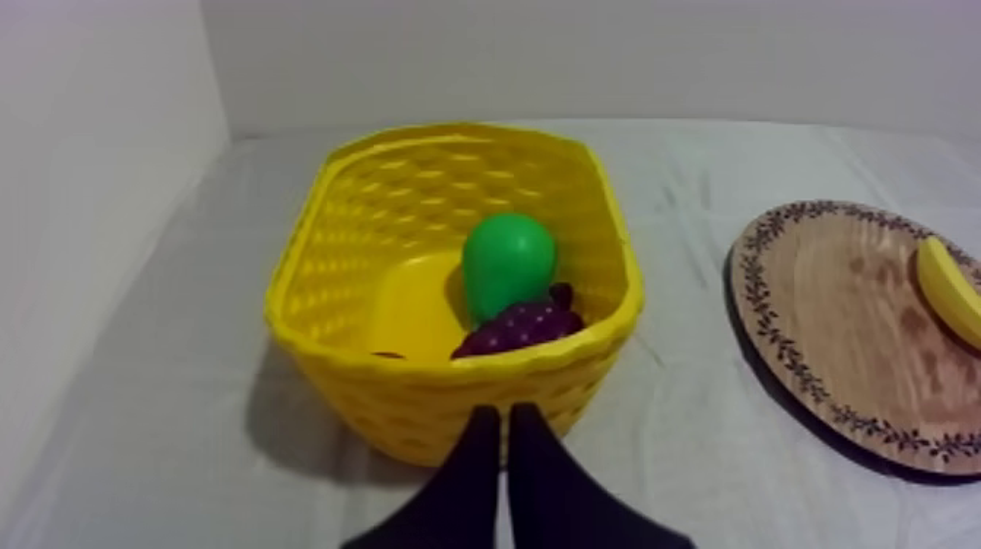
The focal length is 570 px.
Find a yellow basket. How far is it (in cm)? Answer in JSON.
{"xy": [437, 381], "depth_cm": 22.9}
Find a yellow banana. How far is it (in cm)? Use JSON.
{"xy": [951, 289], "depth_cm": 33.6}
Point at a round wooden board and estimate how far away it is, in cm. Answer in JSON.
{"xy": [847, 321], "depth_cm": 36.1}
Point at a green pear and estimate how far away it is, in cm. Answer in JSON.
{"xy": [505, 260], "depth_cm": 36.1}
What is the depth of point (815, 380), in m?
0.323
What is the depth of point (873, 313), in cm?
36.4
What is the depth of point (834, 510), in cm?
25.8
